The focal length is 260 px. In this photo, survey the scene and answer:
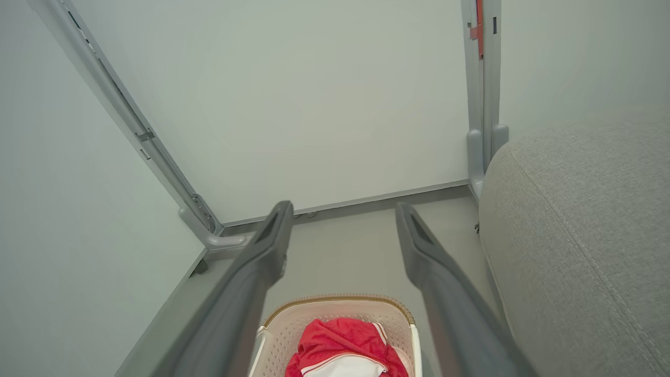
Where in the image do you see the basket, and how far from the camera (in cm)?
(285, 325), 52.0 cm

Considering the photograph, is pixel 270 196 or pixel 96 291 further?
pixel 270 196

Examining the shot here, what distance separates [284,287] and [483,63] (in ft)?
2.66

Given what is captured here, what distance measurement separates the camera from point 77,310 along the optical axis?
21.19 inches

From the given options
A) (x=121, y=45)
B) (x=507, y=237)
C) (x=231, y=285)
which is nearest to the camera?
(x=231, y=285)

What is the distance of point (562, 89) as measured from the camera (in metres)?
0.61

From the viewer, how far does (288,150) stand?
81.6 centimetres

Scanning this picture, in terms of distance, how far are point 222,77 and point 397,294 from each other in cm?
74.7

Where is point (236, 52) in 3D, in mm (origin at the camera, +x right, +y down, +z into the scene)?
(-260, -362, 677)

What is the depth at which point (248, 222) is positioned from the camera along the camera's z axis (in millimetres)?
1013

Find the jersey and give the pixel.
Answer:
(343, 340)

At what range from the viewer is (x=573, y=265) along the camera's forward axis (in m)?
0.24

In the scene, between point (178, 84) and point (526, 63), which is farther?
point (178, 84)

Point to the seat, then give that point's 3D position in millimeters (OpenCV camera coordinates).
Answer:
(580, 219), at (263, 34, 262)

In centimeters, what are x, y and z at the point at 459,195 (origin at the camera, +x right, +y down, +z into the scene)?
(41.9, 2.7, 85.1)

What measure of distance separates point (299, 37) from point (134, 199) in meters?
0.63

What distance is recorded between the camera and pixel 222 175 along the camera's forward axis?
35.67 inches

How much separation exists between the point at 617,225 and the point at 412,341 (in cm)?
31.7

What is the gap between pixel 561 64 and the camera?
58.7 centimetres

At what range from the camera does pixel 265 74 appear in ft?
2.29
